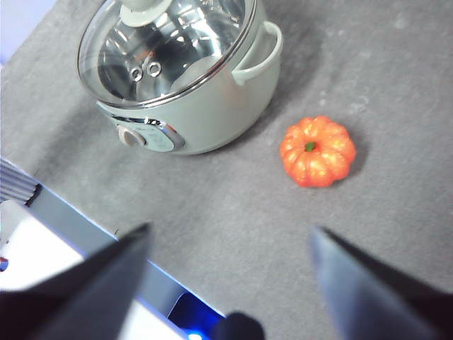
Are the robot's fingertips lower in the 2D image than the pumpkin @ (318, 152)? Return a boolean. True.
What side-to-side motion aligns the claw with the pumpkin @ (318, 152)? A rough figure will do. 9 centimetres to the right, more or less.
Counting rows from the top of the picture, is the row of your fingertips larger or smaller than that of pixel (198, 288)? The row number is smaller for the fingertips.
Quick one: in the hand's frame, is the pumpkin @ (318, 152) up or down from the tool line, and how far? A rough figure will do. It's 4 centimetres down.
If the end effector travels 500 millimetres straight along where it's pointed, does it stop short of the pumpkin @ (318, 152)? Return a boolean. False
